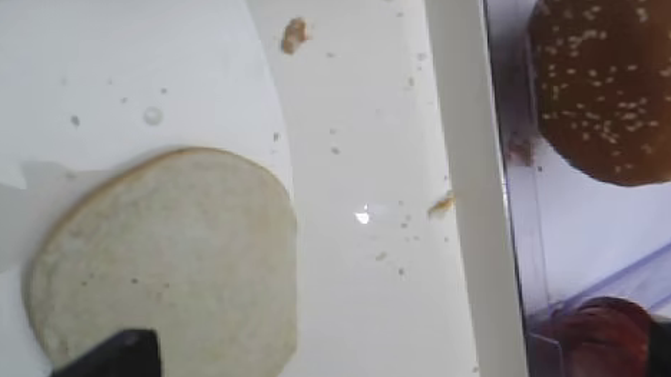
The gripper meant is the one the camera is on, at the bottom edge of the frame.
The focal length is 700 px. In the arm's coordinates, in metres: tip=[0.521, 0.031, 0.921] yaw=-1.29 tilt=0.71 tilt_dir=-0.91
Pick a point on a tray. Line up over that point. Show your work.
Tray: at (103, 52)
Going straight down, the gripper lands at: (138, 262)
Offset right in the image ~ -0.006 m
Offset up in the image ~ 0.064 m
Image right, in the arm's axes = (cos(yaw), sin(yaw)) = (cos(-1.29), sin(-1.29)) = (0.277, -0.961)
Image up, in the arm's axes = (-sin(yaw), cos(yaw)) = (0.961, 0.277)
Move = offset right * image right + offset up * image up = -0.006 * (0.277, -0.961) + 0.064 * (0.961, 0.277) = (0.060, 0.023) m
Goal = tip + move = (0.521, 0.031) + (0.060, 0.023) = (0.581, 0.054) m
Distance to move = sqrt(0.060**2 + 0.023**2) = 0.064 m
Lined up before moving (within 0.02 m)? 0.064 >= 0.02, so no
